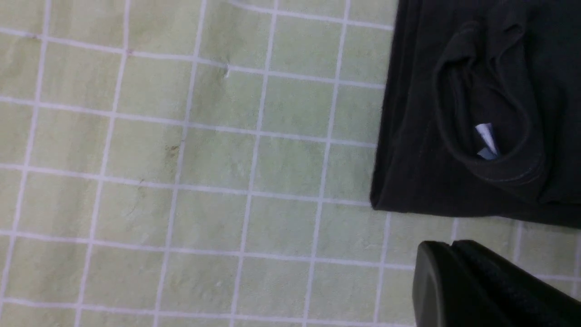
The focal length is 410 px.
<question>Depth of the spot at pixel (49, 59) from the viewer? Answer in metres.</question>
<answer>0.253</answer>
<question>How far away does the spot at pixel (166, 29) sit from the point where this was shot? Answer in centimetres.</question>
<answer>25.7</answer>
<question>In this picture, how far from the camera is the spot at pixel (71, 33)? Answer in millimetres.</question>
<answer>255</answer>
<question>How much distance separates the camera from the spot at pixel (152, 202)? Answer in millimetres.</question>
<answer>261</answer>
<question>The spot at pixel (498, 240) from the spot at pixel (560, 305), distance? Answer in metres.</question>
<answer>0.223</answer>
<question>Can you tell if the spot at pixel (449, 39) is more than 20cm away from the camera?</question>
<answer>yes</answer>
